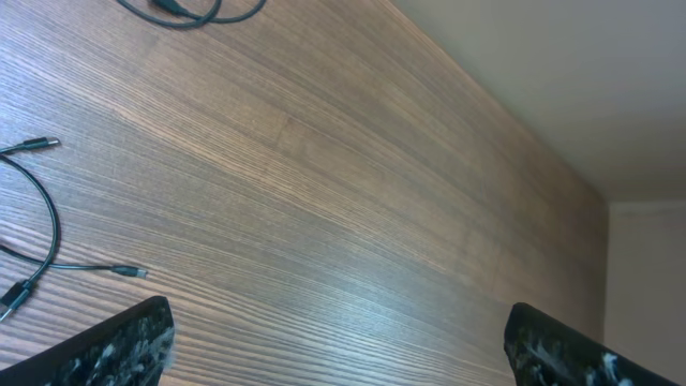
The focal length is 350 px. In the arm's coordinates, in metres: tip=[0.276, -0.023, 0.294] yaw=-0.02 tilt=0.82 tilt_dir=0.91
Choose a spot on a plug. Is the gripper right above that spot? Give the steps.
Plug: at (17, 294)
Going straight down, the gripper lands at: (178, 268)
Offset right in the picture ≈ -0.121 m
Offset up in the picture ≈ -0.019 m
Picture right, in the arm's axes = (cos(yaw), sin(yaw)) = (cos(-0.02), sin(-0.02)) = (1.000, -0.020)
Picture up, in the arm's axes = (-sin(yaw), cos(yaw)) = (0.020, 1.000)
Move = offset right * picture right + offset up * picture up = -0.121 * (1.000, -0.020) + (-0.019) * (0.020, 1.000) = (-0.121, -0.017) m
New position = tip + move = (0.276, -0.023) + (-0.121, -0.017) = (0.155, -0.040) m
Distance to move = sqrt((-0.121)^2 + (-0.017)^2) = 0.122 m
Lined up (within 0.02 m)? 0.122 >= 0.02, so no
